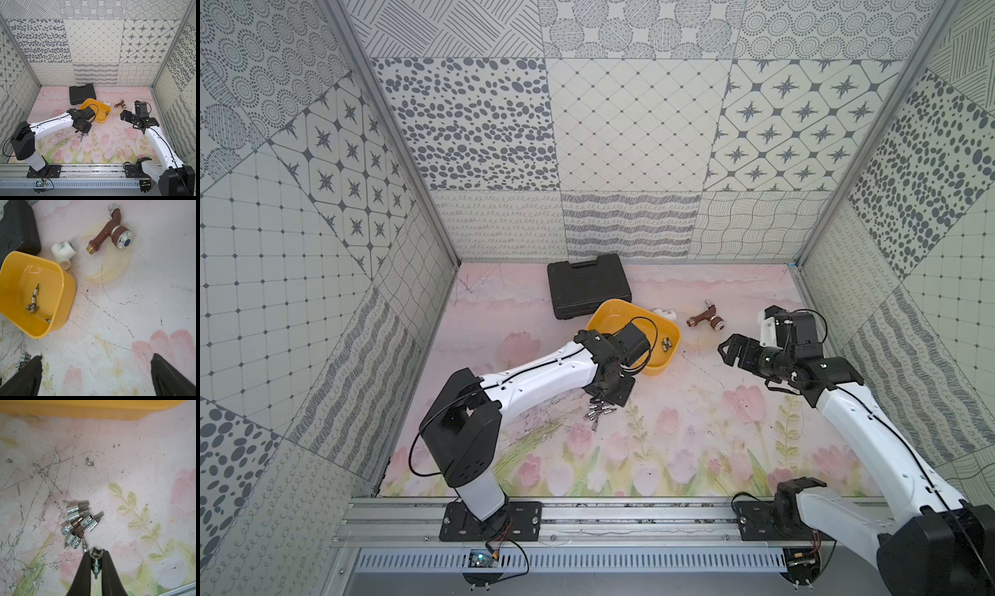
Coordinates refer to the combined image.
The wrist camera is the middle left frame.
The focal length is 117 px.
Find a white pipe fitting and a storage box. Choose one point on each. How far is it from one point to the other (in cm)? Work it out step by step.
White pipe fitting: at (64, 254), depth ≈ 28.8 cm
Storage box: at (69, 294), depth ≈ 26.4 cm
Gap across the image ≈ 9.3 cm
Depth gap = 28.8 - 26.4 = 2.4 cm
Straight-line distance = √(gap across the image² + depth gap²) = √(9.3² + 2.4²) = 9.6 cm
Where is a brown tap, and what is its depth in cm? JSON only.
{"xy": [112, 232], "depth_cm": 24.1}
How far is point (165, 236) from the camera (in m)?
0.23
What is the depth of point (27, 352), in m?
0.35
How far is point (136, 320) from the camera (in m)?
0.23
